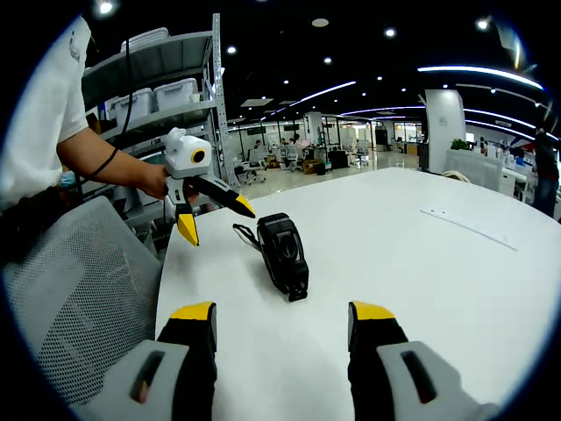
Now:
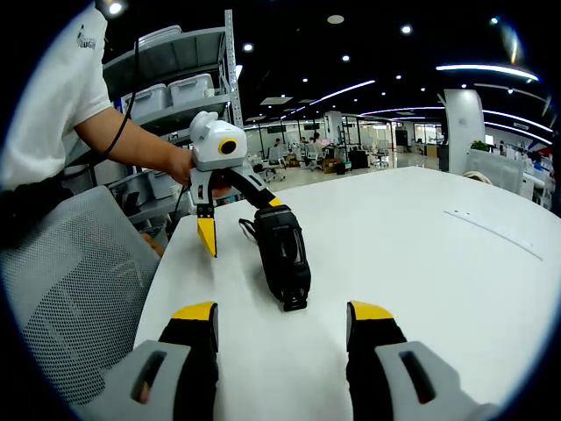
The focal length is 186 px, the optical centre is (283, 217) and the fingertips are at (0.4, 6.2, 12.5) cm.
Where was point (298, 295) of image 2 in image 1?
[299, 287]
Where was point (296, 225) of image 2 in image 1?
[295, 230]
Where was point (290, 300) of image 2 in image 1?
[294, 291]
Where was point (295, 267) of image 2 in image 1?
[296, 264]
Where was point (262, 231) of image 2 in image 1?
[267, 237]
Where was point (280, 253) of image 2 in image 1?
[286, 254]
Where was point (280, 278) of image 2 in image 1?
[284, 274]
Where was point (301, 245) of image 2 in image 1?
[300, 246]
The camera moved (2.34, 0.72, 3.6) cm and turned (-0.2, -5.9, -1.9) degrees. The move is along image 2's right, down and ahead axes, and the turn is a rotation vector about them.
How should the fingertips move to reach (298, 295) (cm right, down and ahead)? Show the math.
Same point in image 1: (299, 287)
Lens distortion: small
With the camera's turn undone = (299, 287) rotated by (0.2, 5.9, 1.9) degrees = (316, 288)
Disparity in x = 316 − 298 = 18 px
Pixels from centre = 316 − 283 = 33 px
Depth = (focal length × move right − pixels from centre × move ahead) ÷ disparity = (186 × 2.34 − 33 × 3.6) ÷ 18 = (435.24 − 118.8) ÷ 18 = 316.44 ÷ 18 = 17.6 cm
Right of the camera ≈ 1.5 cm
Down from the camera ≈ 7.9 cm
Offset = (right, down, depth) − fingertips = (1.5, 7.9, 17.6) − (0.4, 6.2, 12.5) = (1.1, 1.7, 5.1) cm
Would the fingertips close on that exact spot? no
